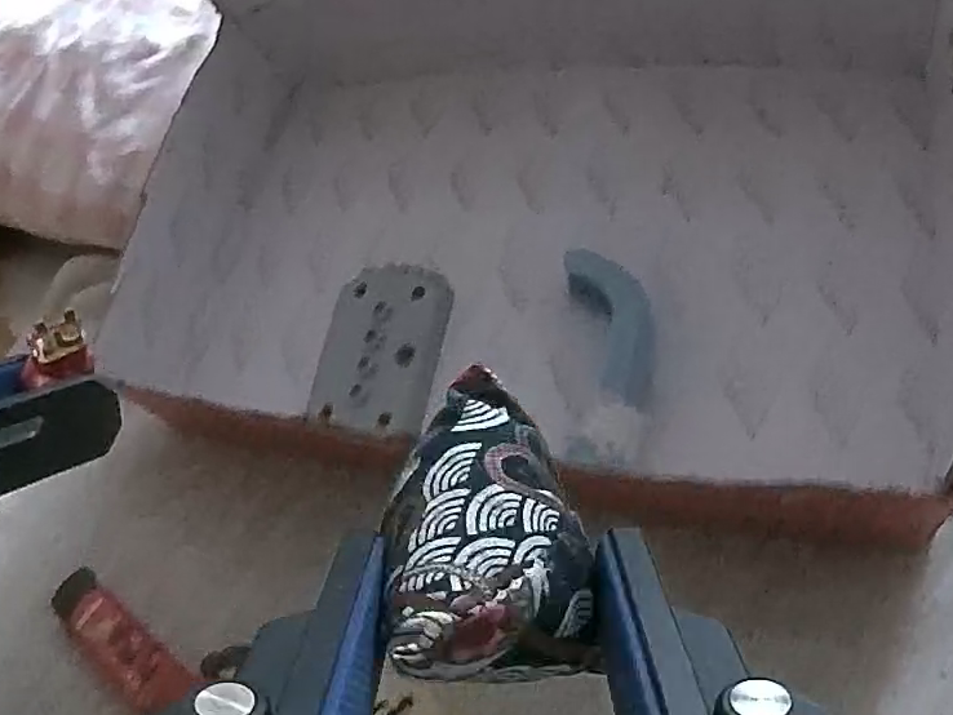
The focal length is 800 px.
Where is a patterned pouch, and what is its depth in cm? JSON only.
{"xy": [486, 590], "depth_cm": 10.3}
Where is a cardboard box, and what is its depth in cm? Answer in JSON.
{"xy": [716, 84], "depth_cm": 27.1}
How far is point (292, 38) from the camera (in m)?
0.312
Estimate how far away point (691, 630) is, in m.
0.092
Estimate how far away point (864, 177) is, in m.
0.237
